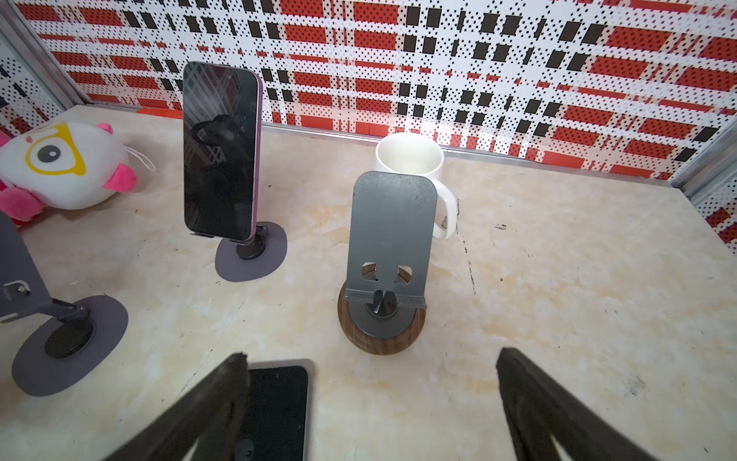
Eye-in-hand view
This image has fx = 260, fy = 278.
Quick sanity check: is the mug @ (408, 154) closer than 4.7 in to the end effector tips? nope
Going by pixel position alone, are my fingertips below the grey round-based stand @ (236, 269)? yep
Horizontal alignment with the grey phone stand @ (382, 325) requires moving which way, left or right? right
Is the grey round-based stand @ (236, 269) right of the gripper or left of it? left
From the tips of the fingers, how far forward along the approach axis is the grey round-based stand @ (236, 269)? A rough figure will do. approximately 7 in
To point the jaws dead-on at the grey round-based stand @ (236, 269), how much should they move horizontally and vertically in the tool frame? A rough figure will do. 6 in to the left; 4 in down
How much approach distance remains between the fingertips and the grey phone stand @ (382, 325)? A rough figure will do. approximately 5 in
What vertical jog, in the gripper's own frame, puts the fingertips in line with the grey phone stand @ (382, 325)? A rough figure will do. 4 in down
